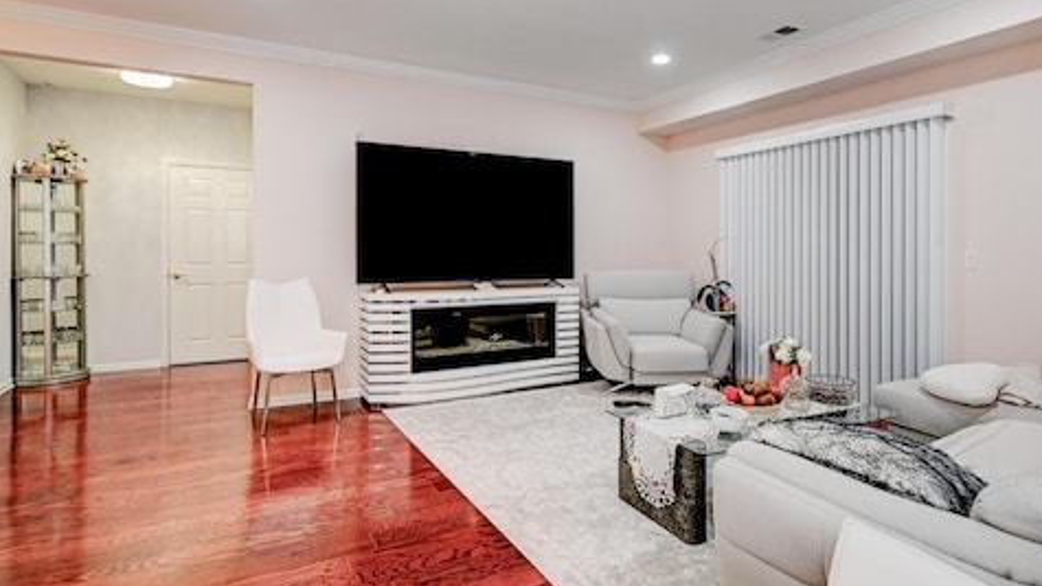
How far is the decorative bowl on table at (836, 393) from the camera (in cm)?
297.7
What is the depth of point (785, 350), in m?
3.160
